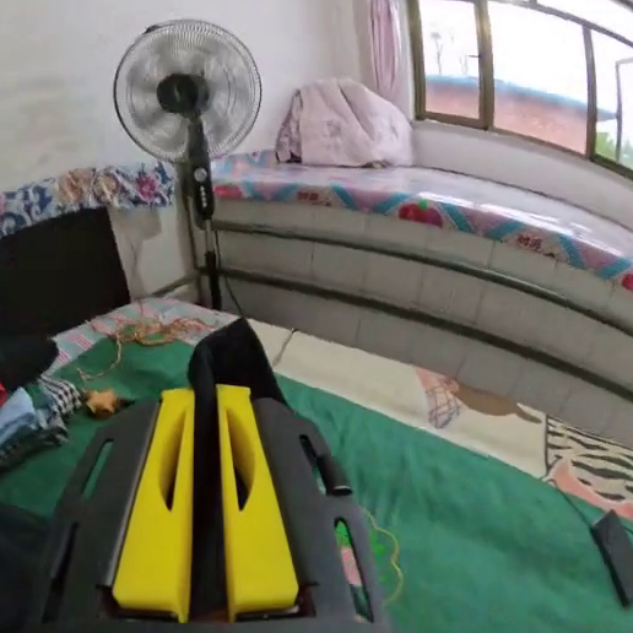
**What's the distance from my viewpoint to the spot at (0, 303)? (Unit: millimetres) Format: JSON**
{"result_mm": 831}

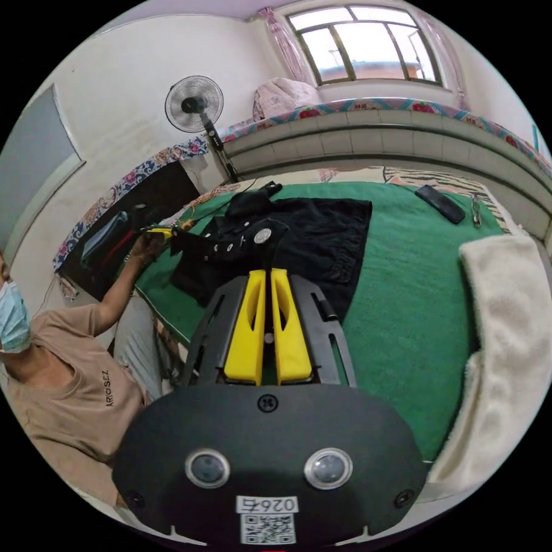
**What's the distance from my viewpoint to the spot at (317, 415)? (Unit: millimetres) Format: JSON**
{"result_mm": 41}

